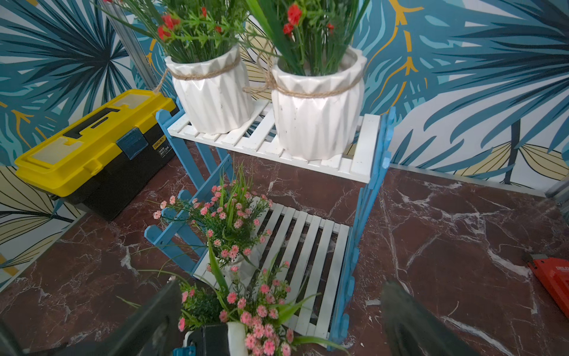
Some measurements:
The approach depth from the fingertips to the white pot at pixel (317,122) is about 118 mm.
The straight-line distance between the gripper tips and the pink plant at pixel (232,297) is 136 mm.
In the end effector frame, the vertical misalignment between the approach axis and the white pot at pixel (317,122) is 48 mm up.
With the gripper as reference, the white pot at pixel (317,122) sits to the right.
